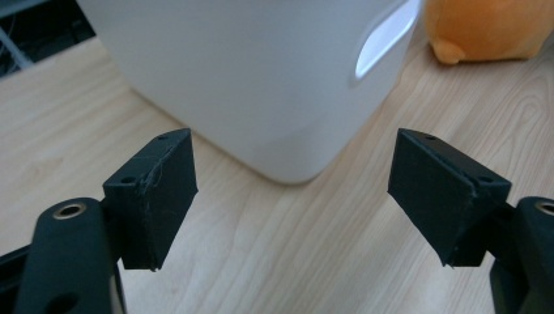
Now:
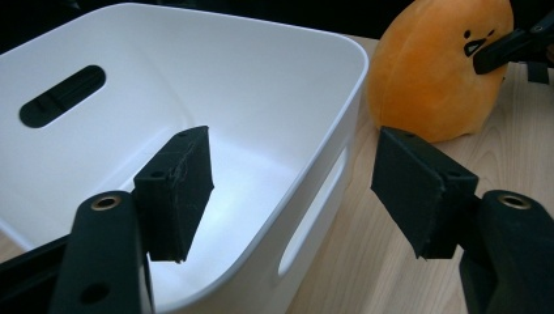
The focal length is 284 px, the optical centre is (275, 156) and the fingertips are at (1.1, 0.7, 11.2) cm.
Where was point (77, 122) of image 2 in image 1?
out of view
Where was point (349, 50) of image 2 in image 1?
out of view
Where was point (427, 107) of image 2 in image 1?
[491, 8]
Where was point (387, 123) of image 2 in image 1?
[443, 32]
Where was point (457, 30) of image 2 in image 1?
out of view
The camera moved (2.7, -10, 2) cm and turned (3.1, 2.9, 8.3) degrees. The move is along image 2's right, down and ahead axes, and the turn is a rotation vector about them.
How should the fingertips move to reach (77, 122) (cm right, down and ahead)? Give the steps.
Match in image 1: out of view, so can't triangulate
Estimated depth: about 27.1 cm
Right of the camera: about -19.1 cm
Down from the camera: about -3.3 cm
From the fingertips = (right, down, depth) - fingertips = (-19.1, -3.3, 27.1) - (1.1, 0.7, 11.2) = (-20.2, -4.0, 15.9) cm
Is that point where the fingertips would close? no
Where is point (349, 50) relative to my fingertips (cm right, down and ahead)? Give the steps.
Match in image 1: out of view, so can't triangulate
Estimated depth: about 19.5 cm
Right of the camera = (x - centre x) * depth / focal length = (349 - 275) * 19.5 / 284 = 5.1 cm
Down from the camera = (y - centre y) * depth / focal length = (50 - 156) * 19.5 / 284 = -7.3 cm
From the fingertips = (right, down, depth) - fingertips = (5.1, -7.3, 19.5) - (1.1, 0.7, 11.2) = (4.0, -8.0, 8.3) cm
Is that point where the fingertips would close? no
